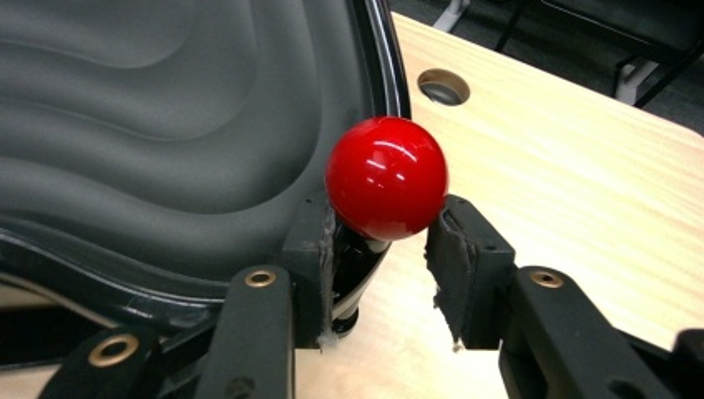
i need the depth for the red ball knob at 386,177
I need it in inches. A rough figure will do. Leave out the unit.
3

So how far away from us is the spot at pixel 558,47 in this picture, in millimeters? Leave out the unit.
1493

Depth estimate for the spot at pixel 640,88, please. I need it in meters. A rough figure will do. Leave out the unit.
1.37

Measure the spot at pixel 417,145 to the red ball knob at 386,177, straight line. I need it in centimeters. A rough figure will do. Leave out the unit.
1

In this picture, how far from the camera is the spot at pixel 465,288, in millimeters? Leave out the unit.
78

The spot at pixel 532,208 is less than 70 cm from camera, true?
yes

